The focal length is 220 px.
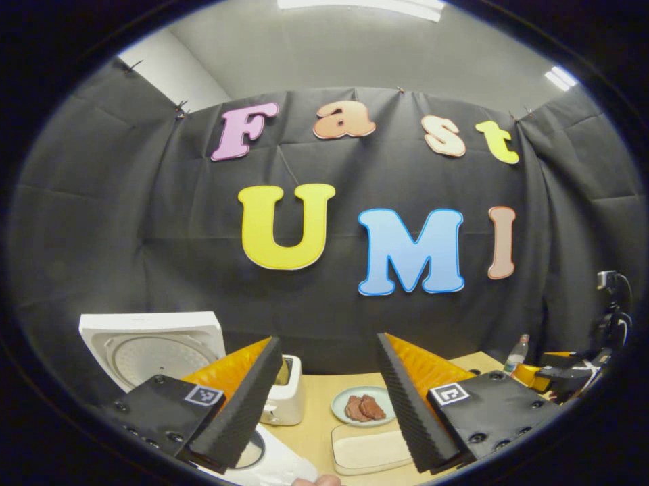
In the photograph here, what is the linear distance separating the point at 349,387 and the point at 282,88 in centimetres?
301.4

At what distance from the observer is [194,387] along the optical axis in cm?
6.3

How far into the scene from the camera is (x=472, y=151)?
0.66 meters

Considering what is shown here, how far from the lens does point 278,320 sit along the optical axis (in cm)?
71.1

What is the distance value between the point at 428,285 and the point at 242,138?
1.01 meters

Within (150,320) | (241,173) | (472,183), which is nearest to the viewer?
(150,320)

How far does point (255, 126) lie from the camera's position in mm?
819

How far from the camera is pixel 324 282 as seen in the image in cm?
71.3

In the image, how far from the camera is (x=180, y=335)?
25.4 cm

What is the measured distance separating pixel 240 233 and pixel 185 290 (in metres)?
0.37

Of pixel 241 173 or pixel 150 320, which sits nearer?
pixel 150 320

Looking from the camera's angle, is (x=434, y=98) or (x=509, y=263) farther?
(x=434, y=98)

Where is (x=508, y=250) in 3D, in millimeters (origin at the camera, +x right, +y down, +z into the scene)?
(662, 26, 568)

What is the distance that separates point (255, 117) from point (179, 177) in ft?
1.57

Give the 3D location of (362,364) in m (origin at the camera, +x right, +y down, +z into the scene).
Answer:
(0.141, 0.520, 0.689)

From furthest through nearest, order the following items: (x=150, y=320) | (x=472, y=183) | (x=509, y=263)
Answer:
(x=472, y=183)
(x=509, y=263)
(x=150, y=320)

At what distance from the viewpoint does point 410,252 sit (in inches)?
26.36

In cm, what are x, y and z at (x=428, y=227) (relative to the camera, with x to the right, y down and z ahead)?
(34.5, -5.8, 65.9)

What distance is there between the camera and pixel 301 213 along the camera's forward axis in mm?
752

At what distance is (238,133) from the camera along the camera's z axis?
821 mm

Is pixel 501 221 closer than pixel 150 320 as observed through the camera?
No

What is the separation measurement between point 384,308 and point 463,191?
564 millimetres

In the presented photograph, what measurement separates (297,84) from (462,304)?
8.951ft
